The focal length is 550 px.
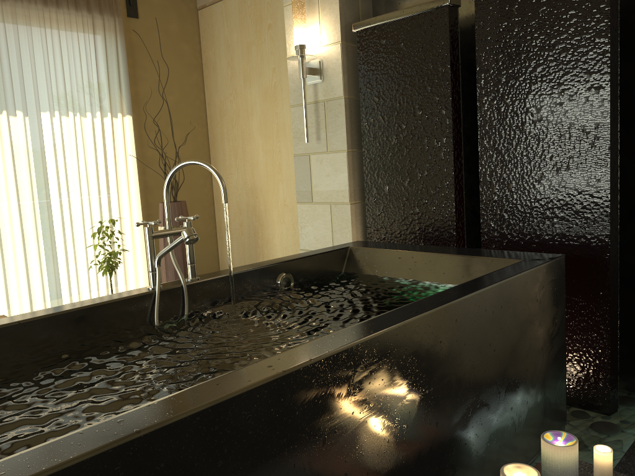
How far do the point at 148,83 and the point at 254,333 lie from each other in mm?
3135

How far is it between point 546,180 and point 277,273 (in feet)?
4.15

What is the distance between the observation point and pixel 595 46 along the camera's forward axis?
7.36 feet

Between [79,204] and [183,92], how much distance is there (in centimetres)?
128

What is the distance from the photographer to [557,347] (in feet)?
7.01

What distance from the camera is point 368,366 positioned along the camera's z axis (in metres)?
1.31

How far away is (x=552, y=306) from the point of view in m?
2.09

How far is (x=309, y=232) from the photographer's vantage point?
3527mm

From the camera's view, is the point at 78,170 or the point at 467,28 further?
the point at 78,170

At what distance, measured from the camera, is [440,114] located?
9.11 ft

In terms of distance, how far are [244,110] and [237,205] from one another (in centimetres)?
78

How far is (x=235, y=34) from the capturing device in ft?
14.1

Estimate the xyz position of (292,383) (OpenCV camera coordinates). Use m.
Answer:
(-0.05, 0.32, 1.13)

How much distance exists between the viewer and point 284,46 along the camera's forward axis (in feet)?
12.9

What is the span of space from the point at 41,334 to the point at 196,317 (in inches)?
19.6

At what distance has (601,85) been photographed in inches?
88.4

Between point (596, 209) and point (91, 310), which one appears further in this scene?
point (596, 209)

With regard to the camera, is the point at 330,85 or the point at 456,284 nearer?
the point at 456,284

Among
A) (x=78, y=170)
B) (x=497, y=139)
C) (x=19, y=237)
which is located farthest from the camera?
(x=78, y=170)

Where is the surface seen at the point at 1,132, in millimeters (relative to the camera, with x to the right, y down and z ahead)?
(-2041, -629, 3552)

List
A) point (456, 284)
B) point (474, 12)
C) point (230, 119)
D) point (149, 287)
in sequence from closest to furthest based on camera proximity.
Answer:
point (149, 287), point (456, 284), point (474, 12), point (230, 119)

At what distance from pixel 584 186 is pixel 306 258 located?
1238mm

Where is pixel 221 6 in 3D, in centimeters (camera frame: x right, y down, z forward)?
(-76, -178, 437)
